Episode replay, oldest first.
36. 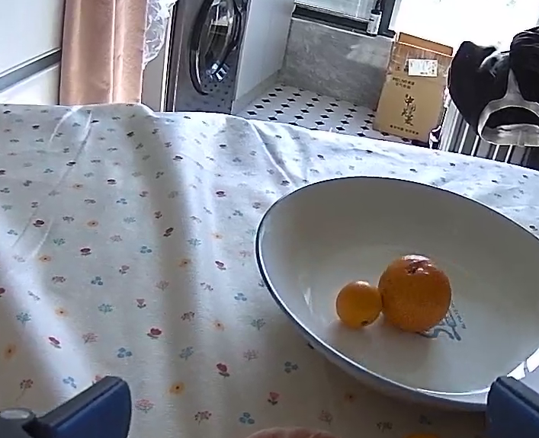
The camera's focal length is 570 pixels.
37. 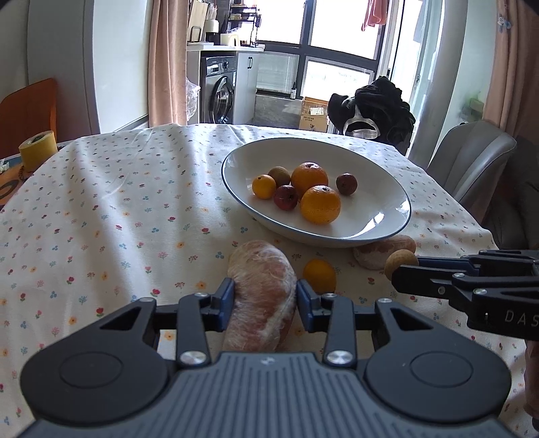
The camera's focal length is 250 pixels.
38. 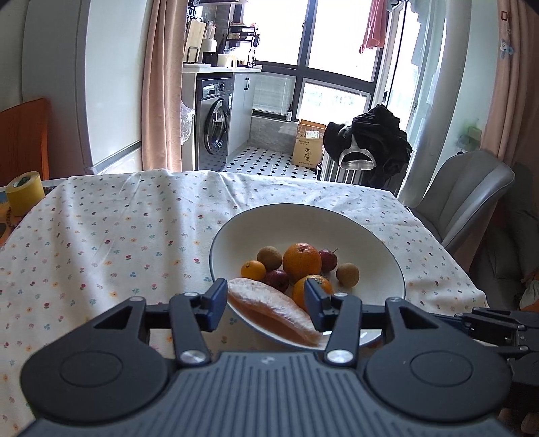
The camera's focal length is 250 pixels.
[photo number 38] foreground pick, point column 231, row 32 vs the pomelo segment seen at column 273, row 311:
pomelo segment seen at column 273, row 311
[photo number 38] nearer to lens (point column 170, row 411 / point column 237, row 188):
point column 170, row 411
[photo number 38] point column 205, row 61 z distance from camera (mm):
1625
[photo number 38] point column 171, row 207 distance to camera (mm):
339
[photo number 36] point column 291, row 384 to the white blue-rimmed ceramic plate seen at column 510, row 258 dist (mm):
185
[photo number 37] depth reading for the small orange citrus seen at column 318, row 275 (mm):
180
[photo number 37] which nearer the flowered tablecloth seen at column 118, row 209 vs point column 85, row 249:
point column 85, row 249
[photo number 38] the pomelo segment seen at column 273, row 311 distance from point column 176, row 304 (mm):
115
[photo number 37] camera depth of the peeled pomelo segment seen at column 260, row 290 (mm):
128
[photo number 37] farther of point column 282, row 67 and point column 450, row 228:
point column 282, row 67
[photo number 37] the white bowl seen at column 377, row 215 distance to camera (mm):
258
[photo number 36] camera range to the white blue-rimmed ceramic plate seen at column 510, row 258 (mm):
361
